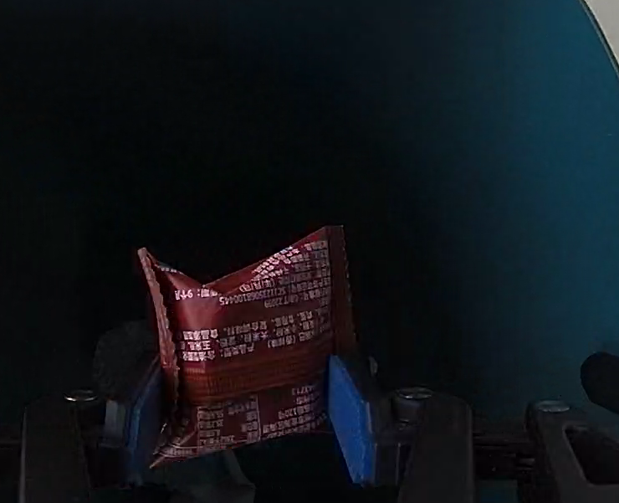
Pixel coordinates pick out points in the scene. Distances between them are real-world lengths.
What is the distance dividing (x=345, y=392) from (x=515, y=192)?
0.14 m

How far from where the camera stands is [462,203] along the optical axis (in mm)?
267

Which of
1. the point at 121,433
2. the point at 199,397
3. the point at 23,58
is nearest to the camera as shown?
the point at 121,433

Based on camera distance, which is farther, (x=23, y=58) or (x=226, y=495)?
(x=226, y=495)

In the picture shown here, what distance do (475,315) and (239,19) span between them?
0.16m

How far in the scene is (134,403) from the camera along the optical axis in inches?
4.06

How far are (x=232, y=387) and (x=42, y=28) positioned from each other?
128mm

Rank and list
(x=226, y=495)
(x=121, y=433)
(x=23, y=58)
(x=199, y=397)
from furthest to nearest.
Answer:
(x=226, y=495) → (x=23, y=58) → (x=199, y=397) → (x=121, y=433)

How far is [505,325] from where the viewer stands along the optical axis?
256mm

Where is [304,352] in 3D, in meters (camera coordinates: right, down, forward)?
(-0.001, 0.023, 0.139)

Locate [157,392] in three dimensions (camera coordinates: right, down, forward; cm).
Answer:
(-3.0, 2.9, 12.2)

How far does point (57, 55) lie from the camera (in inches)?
7.43

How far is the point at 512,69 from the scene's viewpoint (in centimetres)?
20.7

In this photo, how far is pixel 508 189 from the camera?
23.7 centimetres

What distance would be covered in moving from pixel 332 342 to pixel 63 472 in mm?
78

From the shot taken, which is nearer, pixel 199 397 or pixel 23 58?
pixel 199 397

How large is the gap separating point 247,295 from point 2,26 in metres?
0.12

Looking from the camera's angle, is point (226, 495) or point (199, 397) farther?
point (226, 495)

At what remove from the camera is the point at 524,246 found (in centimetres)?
23.6

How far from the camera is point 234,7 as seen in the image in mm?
199

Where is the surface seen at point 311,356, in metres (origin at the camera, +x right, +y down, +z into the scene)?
(0.001, 0.024, 0.140)

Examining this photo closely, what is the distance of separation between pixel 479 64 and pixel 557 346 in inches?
4.31

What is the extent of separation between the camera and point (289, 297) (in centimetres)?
13.5
